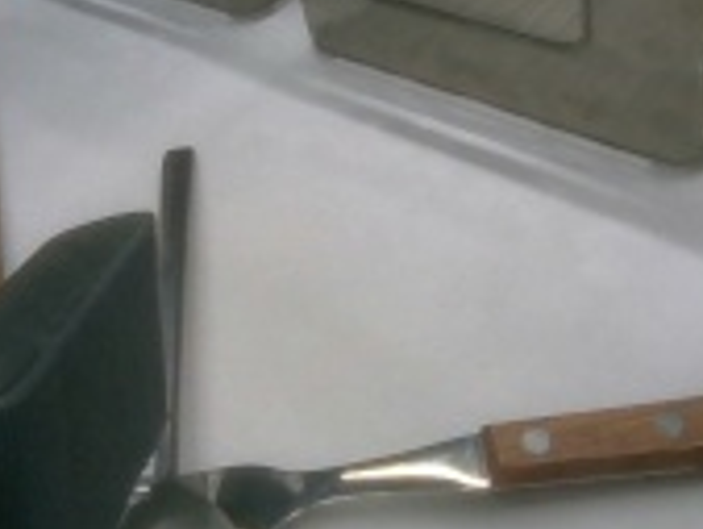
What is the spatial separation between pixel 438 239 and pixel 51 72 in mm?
183

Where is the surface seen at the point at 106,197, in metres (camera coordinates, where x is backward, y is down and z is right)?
(-0.287, -0.021, -0.077)

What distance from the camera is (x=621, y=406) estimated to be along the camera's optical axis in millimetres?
202

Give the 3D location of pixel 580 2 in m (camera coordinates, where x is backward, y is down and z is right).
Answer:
(-0.245, -0.073, 0.064)

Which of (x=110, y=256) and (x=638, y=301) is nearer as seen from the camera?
(x=110, y=256)

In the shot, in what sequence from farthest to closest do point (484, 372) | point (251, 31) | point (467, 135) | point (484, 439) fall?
point (251, 31), point (467, 135), point (484, 372), point (484, 439)

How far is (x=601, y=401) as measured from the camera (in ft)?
0.666

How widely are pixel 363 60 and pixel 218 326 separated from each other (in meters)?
0.116

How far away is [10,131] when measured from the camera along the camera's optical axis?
32.4cm

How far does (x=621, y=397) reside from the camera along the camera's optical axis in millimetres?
203

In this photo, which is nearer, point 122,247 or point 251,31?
point 122,247

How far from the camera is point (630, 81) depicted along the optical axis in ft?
0.771

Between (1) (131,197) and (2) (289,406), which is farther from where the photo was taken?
(1) (131,197)

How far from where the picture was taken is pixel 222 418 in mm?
220

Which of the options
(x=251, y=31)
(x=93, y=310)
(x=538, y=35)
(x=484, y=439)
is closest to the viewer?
(x=93, y=310)

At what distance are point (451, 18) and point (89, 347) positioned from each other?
20.9 centimetres

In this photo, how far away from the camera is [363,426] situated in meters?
0.211

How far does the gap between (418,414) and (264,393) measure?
0.127 feet

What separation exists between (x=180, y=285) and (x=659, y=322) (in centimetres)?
12.7

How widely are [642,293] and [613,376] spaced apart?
0.027m

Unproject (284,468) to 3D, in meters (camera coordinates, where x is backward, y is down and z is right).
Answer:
(-0.207, 0.045, -0.015)

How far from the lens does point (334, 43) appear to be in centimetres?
31.3

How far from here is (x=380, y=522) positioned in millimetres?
193
